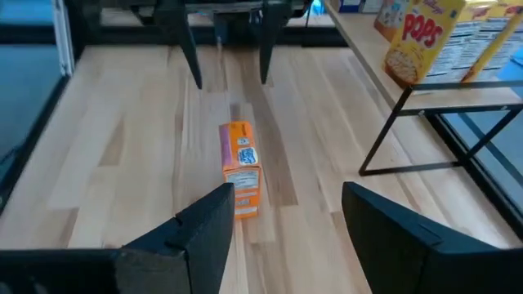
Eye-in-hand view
the orange box at pixel (240, 162) approach depth from the fingertips	17 centimetres
TCP lateral offset to the orange box at pixel (240, 162)	4 centimetres left
